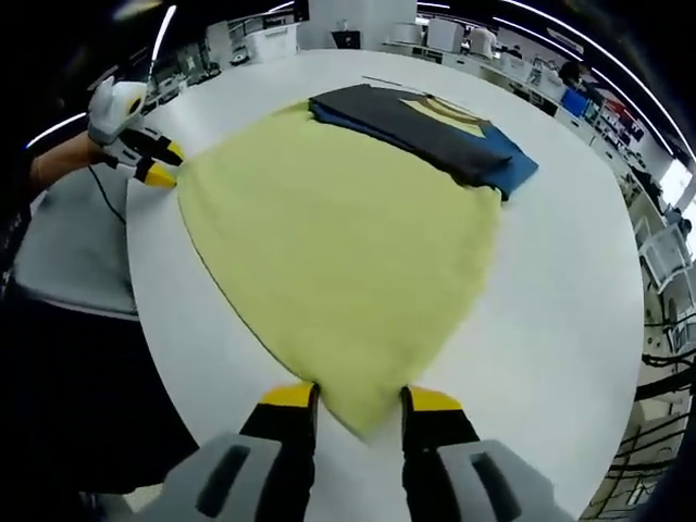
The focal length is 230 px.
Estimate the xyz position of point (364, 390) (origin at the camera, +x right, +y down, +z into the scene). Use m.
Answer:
(0.005, 0.062, 0.118)

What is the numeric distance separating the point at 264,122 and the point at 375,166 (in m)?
0.209

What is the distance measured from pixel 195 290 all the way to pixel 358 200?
15.0 centimetres

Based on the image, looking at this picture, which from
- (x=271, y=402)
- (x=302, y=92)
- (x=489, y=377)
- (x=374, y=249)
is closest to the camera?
(x=271, y=402)

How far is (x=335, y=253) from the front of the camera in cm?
15.7

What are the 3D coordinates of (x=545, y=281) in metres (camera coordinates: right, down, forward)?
(0.163, 0.001, 0.150)

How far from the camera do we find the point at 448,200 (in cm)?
18.3

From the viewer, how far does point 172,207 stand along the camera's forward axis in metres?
0.189

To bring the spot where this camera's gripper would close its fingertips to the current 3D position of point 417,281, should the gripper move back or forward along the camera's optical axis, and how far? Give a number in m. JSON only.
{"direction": "forward", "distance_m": 0.021}

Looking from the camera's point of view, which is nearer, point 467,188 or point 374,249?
point 374,249

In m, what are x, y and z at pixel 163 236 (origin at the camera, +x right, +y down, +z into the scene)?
(-0.197, -0.044, 0.170)

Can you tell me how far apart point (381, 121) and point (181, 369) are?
0.335 metres

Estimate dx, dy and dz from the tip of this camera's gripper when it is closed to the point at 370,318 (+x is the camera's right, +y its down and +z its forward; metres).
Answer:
(-0.003, -0.032, 0.010)

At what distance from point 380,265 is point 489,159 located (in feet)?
0.660

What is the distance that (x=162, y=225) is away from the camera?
17.7cm

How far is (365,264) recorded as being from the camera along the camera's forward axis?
15.4 cm

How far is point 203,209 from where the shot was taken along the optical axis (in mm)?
182

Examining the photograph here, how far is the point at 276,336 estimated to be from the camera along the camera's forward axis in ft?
0.431

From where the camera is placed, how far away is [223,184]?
0.197 m

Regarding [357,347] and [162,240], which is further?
[162,240]

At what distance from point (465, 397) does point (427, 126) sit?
1.006ft

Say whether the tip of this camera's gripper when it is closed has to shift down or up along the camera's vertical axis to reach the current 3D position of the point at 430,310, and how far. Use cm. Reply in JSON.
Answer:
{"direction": "up", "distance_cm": 3.6}

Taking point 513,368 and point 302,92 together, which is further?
point 302,92

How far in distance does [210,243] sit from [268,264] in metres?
0.064

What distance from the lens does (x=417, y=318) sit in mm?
137

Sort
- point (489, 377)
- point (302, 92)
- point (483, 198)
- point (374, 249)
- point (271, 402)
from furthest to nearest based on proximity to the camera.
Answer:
1. point (302, 92)
2. point (483, 198)
3. point (374, 249)
4. point (489, 377)
5. point (271, 402)

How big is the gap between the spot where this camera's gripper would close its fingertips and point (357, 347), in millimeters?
19
